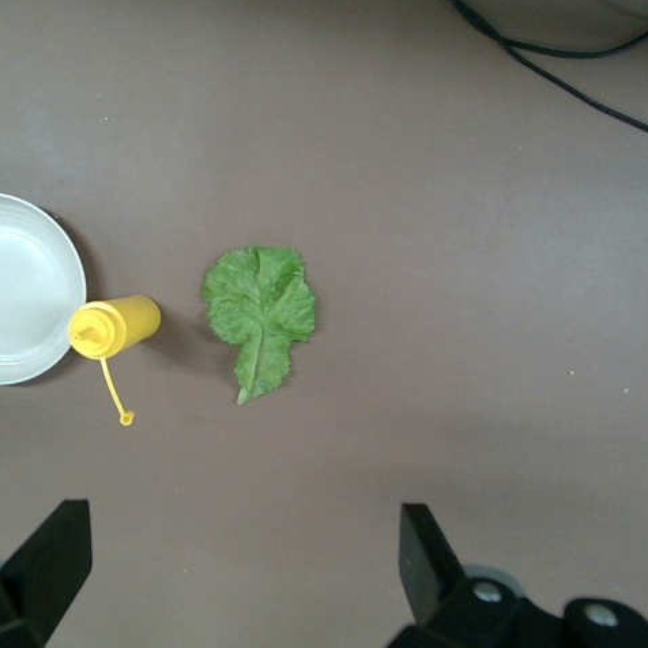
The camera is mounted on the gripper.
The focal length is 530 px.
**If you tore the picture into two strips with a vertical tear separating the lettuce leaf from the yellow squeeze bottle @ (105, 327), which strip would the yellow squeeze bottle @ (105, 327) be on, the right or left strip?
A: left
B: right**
A

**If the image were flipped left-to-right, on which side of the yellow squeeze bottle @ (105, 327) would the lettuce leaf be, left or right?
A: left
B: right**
A

